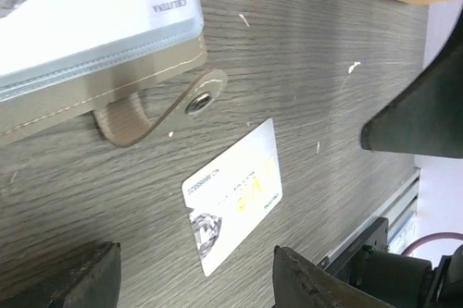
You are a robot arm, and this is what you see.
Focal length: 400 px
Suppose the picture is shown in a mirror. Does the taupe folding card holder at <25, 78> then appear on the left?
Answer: No
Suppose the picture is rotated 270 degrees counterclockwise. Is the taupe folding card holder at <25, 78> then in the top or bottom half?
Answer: Top
